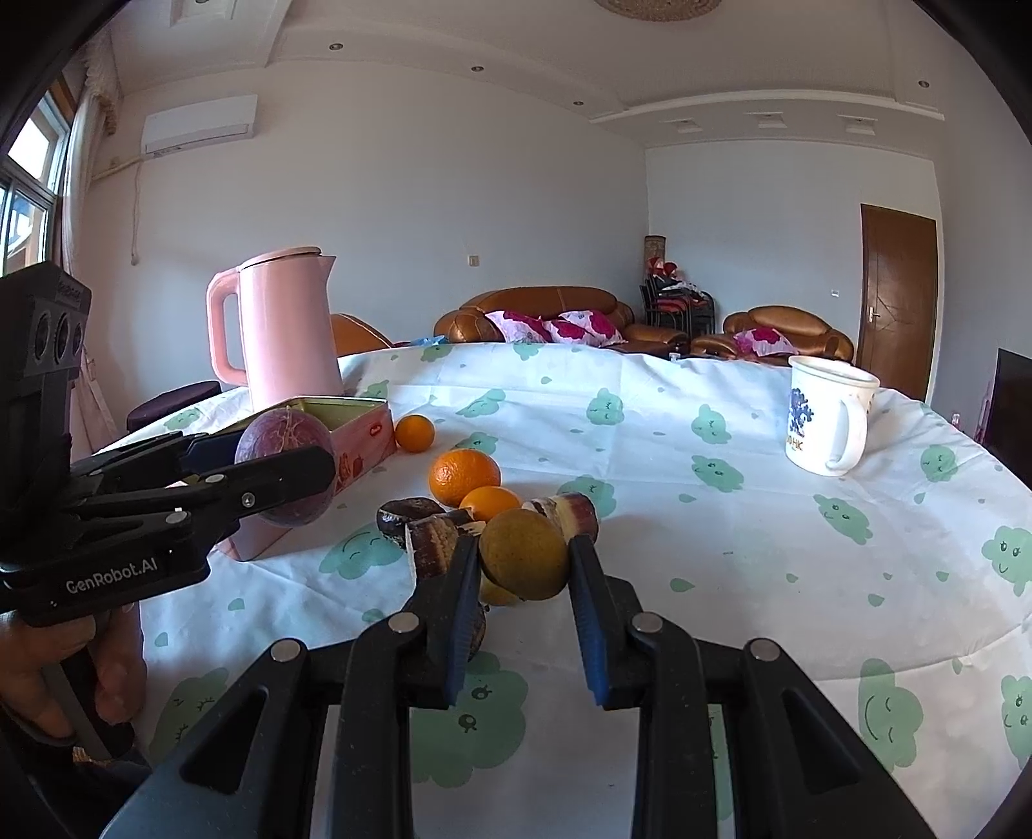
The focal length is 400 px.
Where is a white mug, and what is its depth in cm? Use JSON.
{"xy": [829, 403], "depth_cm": 26.5}
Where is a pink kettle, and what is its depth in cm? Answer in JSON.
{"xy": [281, 286], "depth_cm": 40.1}
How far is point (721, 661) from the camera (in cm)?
6.6
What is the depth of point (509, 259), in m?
3.106
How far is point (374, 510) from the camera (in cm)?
27.1
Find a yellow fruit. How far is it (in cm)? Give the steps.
Pixel: (524, 557)
Endpoints: (507, 591), (544, 517)
Size in pixels = √((544 - 507)² + (591 - 517)²) = 83 px
Actual size ≈ 2.4 cm
Distance = focal length × actual size / size in pixels = 400 × 2.4 / 83 = 11.6 cm
